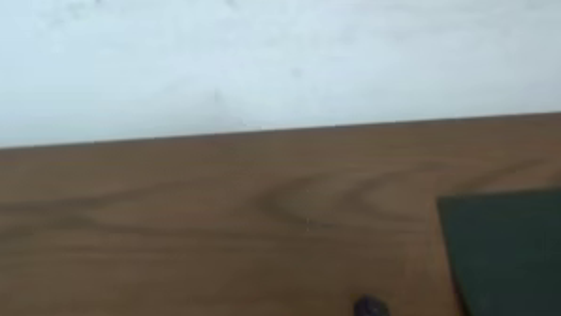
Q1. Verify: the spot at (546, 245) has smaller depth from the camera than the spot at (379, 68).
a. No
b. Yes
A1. b. Yes

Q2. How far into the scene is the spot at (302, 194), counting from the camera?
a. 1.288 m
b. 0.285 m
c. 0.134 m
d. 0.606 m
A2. d. 0.606 m

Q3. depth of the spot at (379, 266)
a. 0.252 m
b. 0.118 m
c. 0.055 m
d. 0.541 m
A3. d. 0.541 m

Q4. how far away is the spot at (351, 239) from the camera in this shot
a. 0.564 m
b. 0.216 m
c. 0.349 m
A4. a. 0.564 m

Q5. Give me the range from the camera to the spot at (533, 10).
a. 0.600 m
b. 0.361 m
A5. a. 0.600 m

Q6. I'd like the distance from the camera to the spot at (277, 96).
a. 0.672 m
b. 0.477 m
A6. a. 0.672 m

